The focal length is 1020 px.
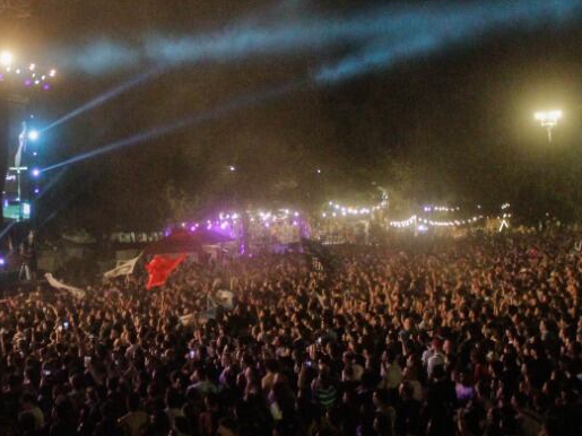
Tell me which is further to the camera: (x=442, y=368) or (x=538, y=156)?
(x=538, y=156)

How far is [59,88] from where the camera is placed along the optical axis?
1652 inches

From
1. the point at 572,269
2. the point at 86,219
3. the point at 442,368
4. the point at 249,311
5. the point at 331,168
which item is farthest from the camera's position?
the point at 331,168

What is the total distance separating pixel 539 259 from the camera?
2312 centimetres

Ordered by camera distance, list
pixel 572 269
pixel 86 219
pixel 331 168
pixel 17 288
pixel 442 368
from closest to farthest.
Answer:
pixel 442 368, pixel 572 269, pixel 17 288, pixel 86 219, pixel 331 168

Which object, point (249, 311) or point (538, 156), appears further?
point (538, 156)

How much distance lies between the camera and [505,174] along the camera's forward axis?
47.2 metres

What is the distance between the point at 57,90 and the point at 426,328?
3190cm

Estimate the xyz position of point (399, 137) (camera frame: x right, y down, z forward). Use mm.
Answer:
(5402, -4101, 53234)

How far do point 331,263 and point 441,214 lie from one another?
3844 cm

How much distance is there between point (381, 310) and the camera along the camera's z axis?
48.3 feet

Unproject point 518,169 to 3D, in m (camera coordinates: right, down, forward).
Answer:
(9.81, -2.11, 46.80)

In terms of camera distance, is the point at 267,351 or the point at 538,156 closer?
the point at 267,351

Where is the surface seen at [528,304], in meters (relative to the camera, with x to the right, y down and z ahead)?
(3.20, 1.18, 14.63)

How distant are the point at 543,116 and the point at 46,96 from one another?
24.8 meters

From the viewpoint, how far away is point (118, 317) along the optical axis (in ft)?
48.6

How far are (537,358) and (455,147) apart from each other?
41327 mm

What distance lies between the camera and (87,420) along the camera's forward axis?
25.8 ft

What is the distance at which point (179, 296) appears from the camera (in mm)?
17838

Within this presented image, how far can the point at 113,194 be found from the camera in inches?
1624

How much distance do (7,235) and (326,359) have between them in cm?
2346

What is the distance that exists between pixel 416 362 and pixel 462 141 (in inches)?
1640

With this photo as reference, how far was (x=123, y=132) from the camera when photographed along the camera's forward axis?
142 feet
